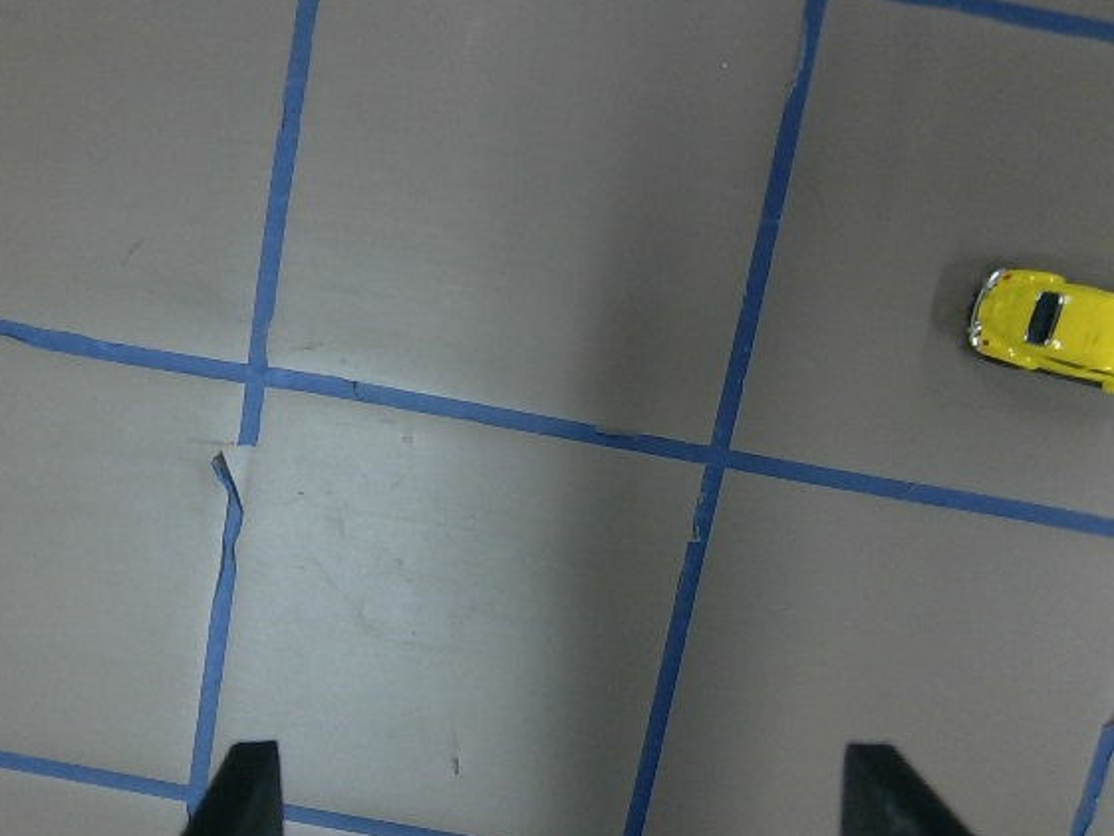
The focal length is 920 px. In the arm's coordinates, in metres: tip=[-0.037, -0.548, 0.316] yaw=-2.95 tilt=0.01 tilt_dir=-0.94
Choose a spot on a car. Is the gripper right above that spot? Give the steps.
Car: at (1037, 320)
Where the gripper would land: (515, 480)
Offset right in the picture ≈ 0.247 m
Offset up in the picture ≈ 0.078 m
Picture right, in the arm's axes = (cos(yaw), sin(yaw)) = (cos(-2.95), sin(-2.95)) = (-0.982, -0.190)
Picture up, in the arm's axes = (-sin(yaw), cos(yaw)) = (0.190, -0.982)
Move = offset right · picture right + offset up · picture up = 0.247 · (-0.982, -0.190) + 0.078 · (0.190, -0.982) = (-0.228, -0.124) m
Target = tip + move = (-0.037, -0.548) + (-0.228, -0.124) = (-0.265, -0.672) m
Length of the move = √((-0.228)² + (-0.124)²) = 0.260 m
Lined up (within 0.02 m)? 0.260 ≥ 0.02, so no
